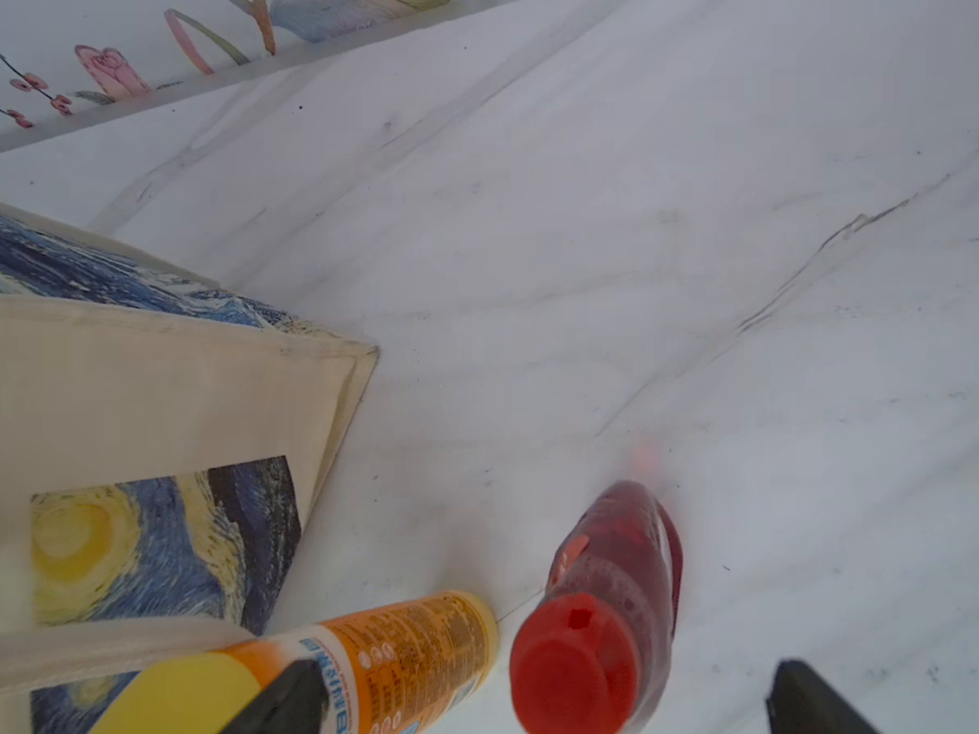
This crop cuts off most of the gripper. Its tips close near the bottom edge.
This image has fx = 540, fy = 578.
Input: fingertips to the dark-red bottle, forward component along the gripper's pointing direction only? Measure in centimetres.
Output: Roughly 1.7 cm
Input: Gripper pointing at the dark-red bottle with under 3 cm of offset from its axis? Write 1 for yes and 0 for no.
Output: 1
